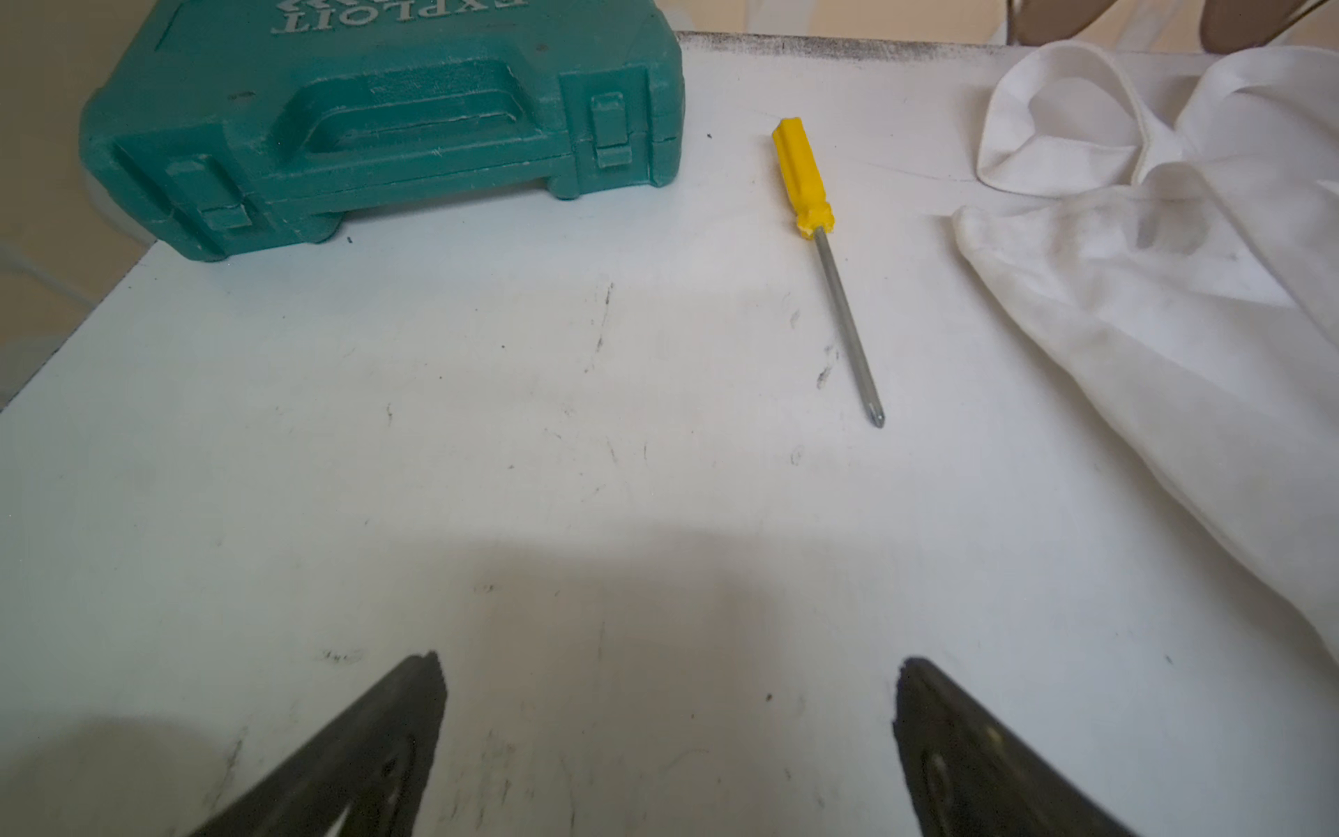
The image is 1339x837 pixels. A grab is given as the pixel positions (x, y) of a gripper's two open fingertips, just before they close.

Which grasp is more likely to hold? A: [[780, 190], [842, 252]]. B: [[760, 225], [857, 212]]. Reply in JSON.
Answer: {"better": "B", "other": "finger_hits_object"}

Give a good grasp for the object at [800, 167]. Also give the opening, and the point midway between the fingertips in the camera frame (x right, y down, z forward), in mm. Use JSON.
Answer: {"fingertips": [[746, 213], [861, 199]], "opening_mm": 58, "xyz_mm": [66, -96, 228]}

